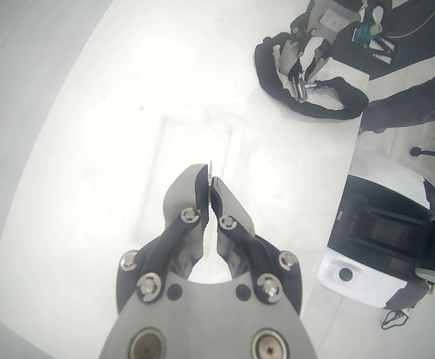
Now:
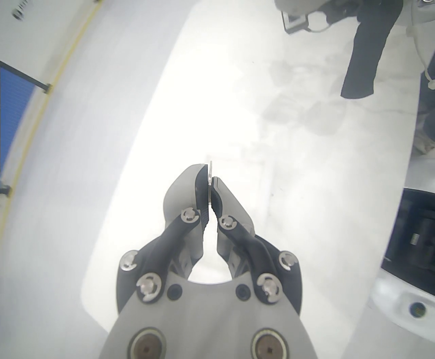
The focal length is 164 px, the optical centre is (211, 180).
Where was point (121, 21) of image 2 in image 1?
out of view
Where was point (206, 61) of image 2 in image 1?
[164, 5]
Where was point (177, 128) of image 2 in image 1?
[121, 80]
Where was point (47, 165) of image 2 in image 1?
out of view
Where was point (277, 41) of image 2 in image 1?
[246, 4]
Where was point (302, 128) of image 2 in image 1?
[268, 99]
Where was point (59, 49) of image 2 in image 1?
out of view
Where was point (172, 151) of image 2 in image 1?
[114, 110]
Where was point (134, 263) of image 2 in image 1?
on the gripper
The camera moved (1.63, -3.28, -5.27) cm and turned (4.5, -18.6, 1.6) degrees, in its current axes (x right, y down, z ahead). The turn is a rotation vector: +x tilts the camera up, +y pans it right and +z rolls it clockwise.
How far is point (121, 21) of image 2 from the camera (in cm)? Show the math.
In image 1: out of view, so can't triangulate
Depth by eye ≈ 170.0 cm
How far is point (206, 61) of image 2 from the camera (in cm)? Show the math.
In image 1: (164, 5)
Lens distortion: too large to triangulate
Depth by eye ≈ 42.8 cm
